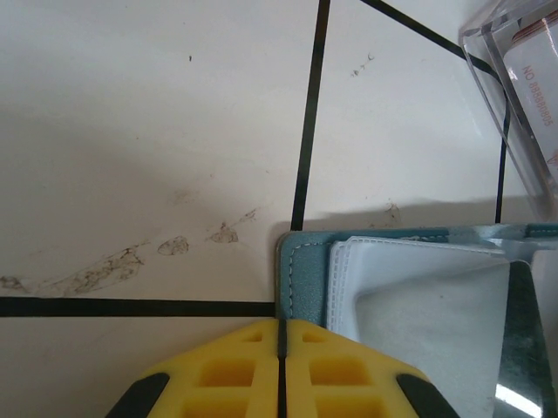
Q1. Which has the larger distance to the camera, pixel 221,53 or pixel 524,309?
A1. pixel 524,309

Q2. Nearer to camera: pixel 403,264, or pixel 93,31?
A2. pixel 93,31

Q3. What is the depth value of pixel 433,39?
A3. about 12.7 cm

Q4. Find out if pixel 345,275 is farther than 20 cm from the camera
A4. no

